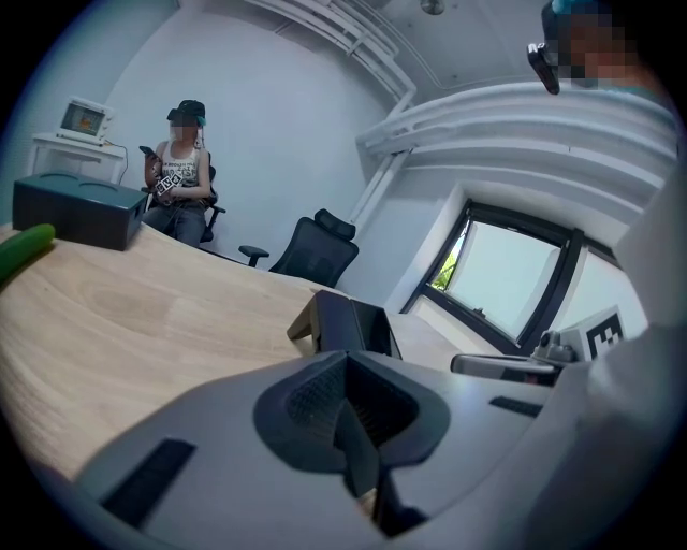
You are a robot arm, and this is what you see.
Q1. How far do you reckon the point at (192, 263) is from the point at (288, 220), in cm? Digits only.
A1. 152.6

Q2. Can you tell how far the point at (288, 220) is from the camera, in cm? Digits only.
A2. 162.0

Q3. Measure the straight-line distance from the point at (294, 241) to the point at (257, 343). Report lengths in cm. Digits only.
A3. 99.3

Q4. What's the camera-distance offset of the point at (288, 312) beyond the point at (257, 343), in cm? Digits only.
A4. 9.8

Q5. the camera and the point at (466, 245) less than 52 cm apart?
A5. nope

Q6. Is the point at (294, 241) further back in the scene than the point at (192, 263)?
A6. yep

